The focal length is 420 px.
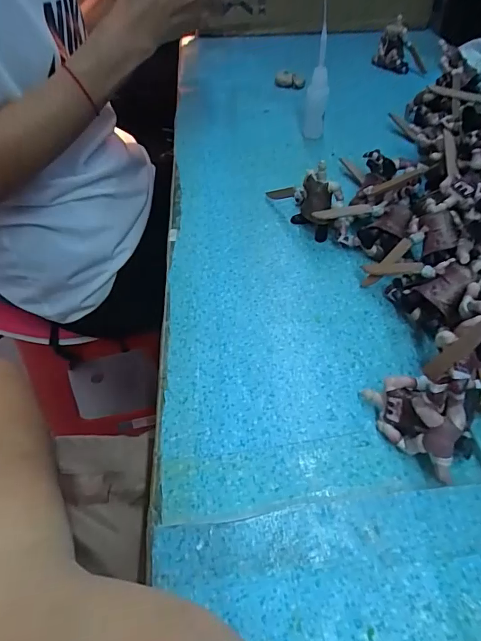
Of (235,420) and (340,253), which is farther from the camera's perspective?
(340,253)

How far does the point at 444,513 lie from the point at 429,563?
0.026 m

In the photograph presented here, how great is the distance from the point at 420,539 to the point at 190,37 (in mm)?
673

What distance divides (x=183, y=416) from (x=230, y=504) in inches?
2.30

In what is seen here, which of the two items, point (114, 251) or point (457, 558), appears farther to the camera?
point (114, 251)

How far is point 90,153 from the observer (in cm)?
51.9

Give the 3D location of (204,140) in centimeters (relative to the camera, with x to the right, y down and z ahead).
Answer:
(-4.0, -19.9, 46.7)

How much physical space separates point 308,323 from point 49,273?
36.3cm

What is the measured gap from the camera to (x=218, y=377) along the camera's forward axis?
0.273 meters

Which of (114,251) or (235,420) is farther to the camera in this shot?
(114,251)

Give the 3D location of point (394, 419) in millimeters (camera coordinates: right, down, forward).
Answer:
(86, 56, 237)

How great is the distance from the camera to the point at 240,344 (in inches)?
11.41

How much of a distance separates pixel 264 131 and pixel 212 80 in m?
0.153

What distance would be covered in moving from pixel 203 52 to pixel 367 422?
0.587 metres

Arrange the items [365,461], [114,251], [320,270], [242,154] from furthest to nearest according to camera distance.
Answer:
1. [114,251]
2. [242,154]
3. [320,270]
4. [365,461]

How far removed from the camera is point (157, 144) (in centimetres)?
109.8

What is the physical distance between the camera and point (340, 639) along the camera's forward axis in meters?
0.186

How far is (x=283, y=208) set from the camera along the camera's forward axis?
0.380m

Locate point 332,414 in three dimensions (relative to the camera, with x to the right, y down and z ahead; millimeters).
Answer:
(56, 57, 255)

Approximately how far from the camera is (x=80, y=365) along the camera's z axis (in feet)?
3.580

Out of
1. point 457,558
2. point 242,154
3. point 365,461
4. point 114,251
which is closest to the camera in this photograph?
point 457,558

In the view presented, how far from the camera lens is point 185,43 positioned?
621 mm

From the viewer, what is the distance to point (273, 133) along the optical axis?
468 mm
